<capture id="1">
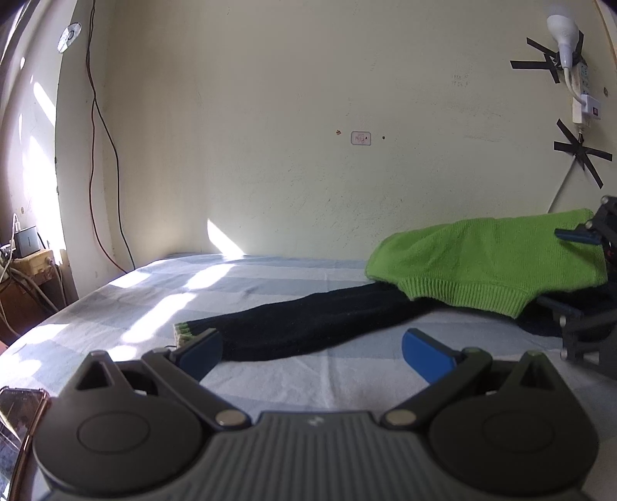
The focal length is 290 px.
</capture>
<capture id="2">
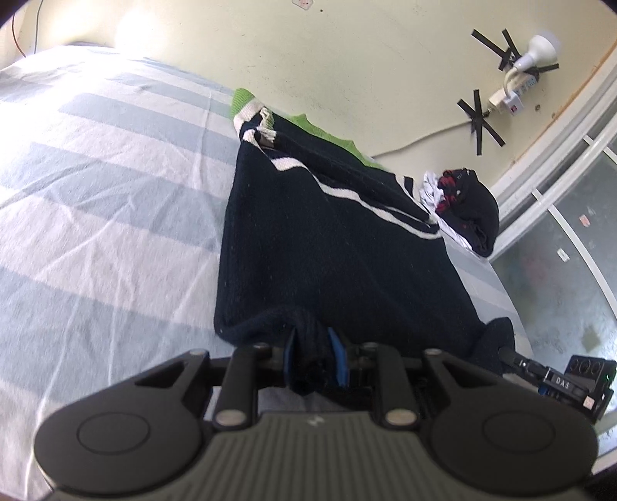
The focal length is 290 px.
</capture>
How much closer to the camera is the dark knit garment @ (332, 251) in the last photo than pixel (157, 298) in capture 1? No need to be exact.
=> 0.09 metres
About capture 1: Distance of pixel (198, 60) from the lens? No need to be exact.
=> approximately 0.42 metres
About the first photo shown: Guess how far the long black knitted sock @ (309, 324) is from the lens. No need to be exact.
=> approximately 0.27 metres
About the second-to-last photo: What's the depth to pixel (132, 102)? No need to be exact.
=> approximately 0.45 metres
